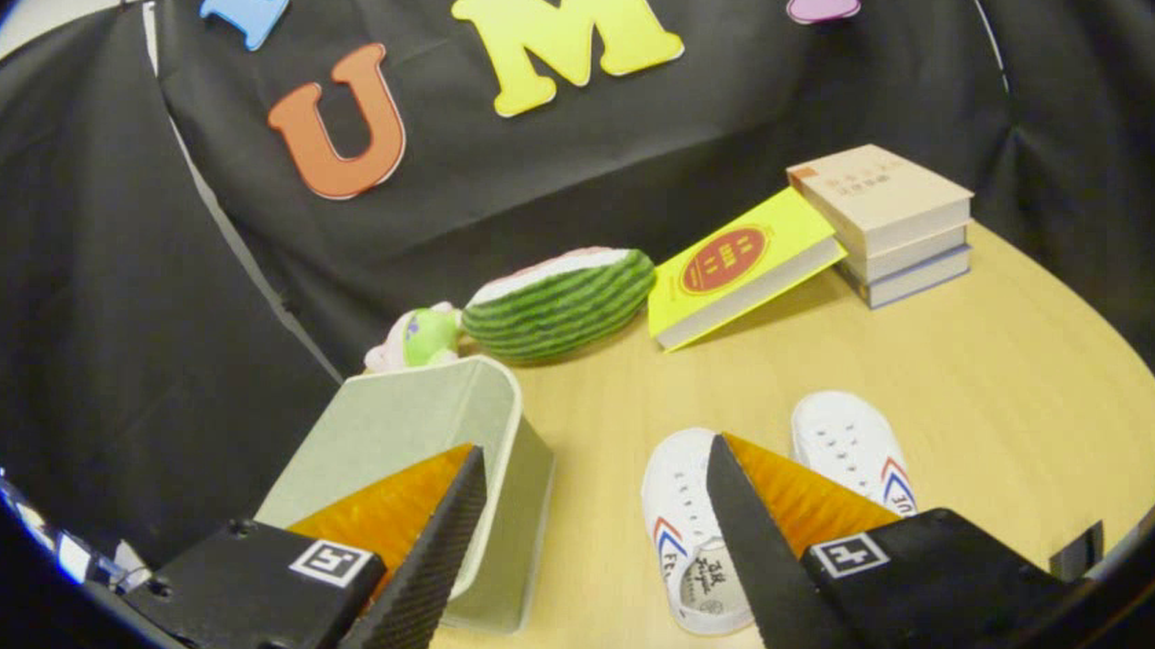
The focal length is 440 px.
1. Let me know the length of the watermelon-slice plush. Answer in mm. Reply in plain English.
288 millimetres.
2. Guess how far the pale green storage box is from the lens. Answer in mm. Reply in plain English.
488 millimetres or so.
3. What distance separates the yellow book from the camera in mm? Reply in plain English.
The depth is 564 millimetres.
